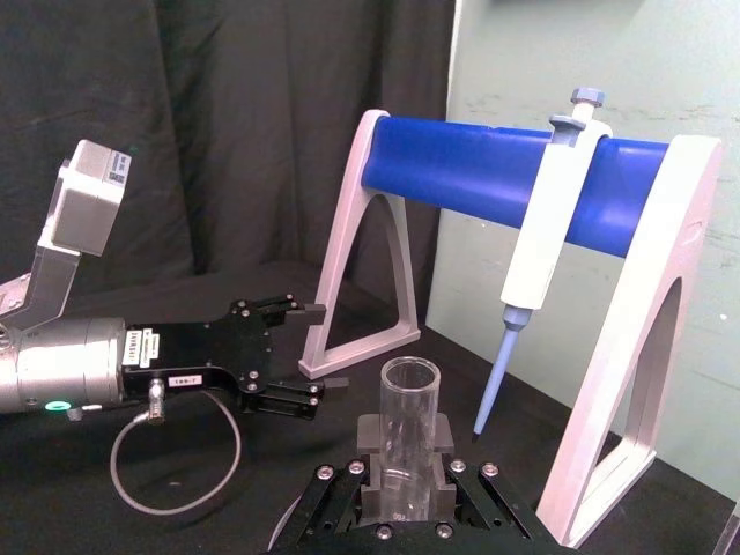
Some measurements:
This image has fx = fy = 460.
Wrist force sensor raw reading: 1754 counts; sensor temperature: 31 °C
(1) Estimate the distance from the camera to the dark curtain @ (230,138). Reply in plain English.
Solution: The camera is separated from the dark curtain @ (230,138) by 72.1 cm.
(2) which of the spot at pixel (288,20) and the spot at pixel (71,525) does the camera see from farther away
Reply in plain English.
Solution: For the spot at pixel (288,20) versus the spot at pixel (71,525), the deeper object is the spot at pixel (288,20).
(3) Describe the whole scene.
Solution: A gripper in the foreground holds a clear glass tube over a black surface. A pipette hangs from a blue and white stand on the right, and another robot arm with a black gripper reaches in from the left. Behind them are a dark curtain and a pale wall.
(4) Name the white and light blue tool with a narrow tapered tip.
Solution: a pipette
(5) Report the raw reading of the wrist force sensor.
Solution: The wrist force sensor's raw reading is 1754 counts.
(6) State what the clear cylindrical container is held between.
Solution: the gripper's jaws
